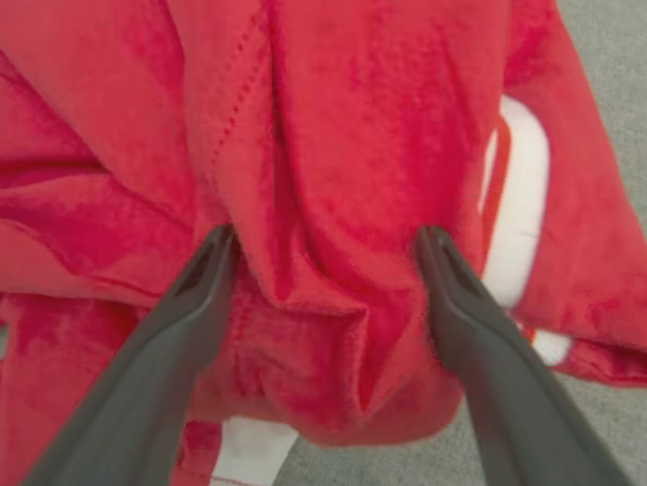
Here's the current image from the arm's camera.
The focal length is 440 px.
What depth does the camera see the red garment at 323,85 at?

8.6 centimeters.

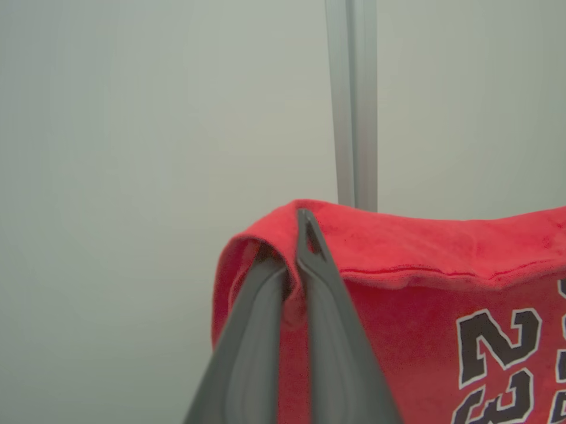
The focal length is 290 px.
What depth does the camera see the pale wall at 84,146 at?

32.6 centimeters.

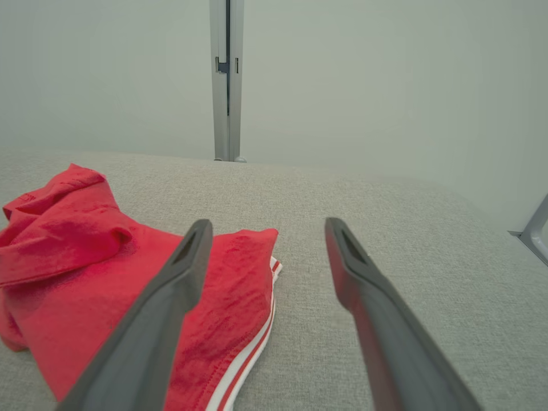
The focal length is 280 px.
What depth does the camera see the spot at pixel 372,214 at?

36.9 centimeters.

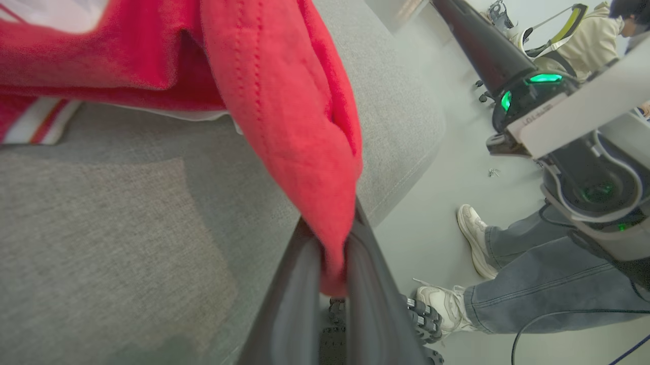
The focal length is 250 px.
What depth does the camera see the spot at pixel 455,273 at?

82.3 centimeters.

